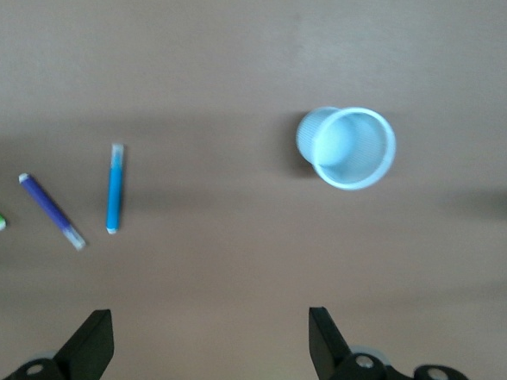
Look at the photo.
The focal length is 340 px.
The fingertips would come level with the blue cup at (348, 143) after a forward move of 295 mm.
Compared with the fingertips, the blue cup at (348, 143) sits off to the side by 169 mm right.
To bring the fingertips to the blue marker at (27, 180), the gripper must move 279 mm left, 41 mm up and 317 mm forward.
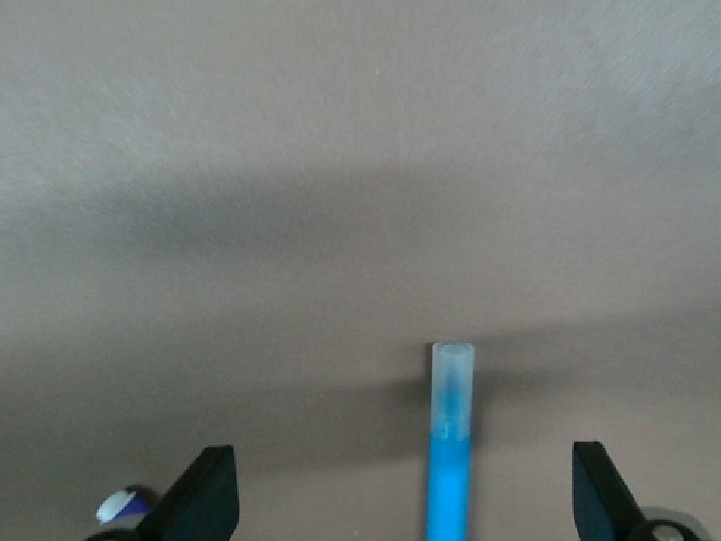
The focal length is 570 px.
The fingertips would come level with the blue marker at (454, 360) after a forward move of 48 mm.
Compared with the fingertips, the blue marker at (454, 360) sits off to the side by 16 mm right.
